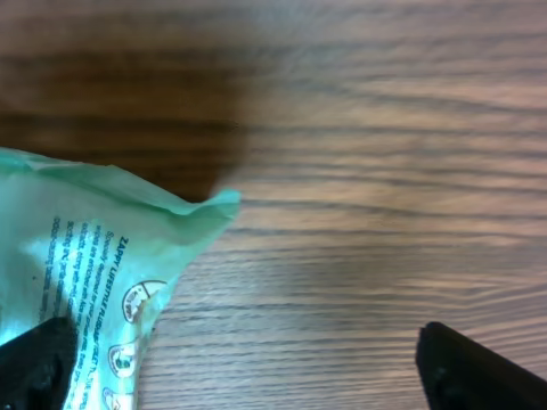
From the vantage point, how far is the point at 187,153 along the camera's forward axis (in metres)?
0.104

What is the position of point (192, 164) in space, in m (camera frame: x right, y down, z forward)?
(-0.024, -0.012, 0.105)

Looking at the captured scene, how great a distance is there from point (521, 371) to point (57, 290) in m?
0.098

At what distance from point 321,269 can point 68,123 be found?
8.9cm

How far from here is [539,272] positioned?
146 millimetres

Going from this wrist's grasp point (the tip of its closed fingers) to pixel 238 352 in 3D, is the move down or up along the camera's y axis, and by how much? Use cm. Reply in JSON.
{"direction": "down", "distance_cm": 1.9}

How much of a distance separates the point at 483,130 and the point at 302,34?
0.065 meters

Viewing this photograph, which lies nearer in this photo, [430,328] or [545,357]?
[430,328]

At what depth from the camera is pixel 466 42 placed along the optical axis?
0.354 ft

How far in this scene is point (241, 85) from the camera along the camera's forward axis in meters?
0.100

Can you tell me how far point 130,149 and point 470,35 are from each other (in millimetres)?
101

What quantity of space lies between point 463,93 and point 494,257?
6.3cm

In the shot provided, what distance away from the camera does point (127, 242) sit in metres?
0.084

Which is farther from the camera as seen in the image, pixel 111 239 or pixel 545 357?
pixel 545 357

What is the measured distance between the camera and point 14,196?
0.078m

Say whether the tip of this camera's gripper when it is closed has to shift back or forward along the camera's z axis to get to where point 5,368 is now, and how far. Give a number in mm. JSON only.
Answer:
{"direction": "back", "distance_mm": 29}

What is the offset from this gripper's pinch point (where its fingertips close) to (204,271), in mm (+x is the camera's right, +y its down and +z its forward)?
(-15, -13, 24)

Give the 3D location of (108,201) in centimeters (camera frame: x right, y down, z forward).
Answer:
(-3.9, -0.1, 8.5)

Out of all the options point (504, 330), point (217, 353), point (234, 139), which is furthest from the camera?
point (504, 330)

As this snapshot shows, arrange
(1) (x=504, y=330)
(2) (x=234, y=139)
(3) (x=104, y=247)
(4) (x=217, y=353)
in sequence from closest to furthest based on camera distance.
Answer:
(3) (x=104, y=247)
(2) (x=234, y=139)
(4) (x=217, y=353)
(1) (x=504, y=330)

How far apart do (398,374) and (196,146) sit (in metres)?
0.122

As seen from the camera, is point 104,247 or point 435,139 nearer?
point 104,247

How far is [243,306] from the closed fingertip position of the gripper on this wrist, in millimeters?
32

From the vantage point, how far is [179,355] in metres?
0.129

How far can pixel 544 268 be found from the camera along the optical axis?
0.478 feet

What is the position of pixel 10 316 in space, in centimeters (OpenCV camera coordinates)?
(-6.4, 2.7, 8.6)

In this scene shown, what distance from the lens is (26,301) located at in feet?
0.279
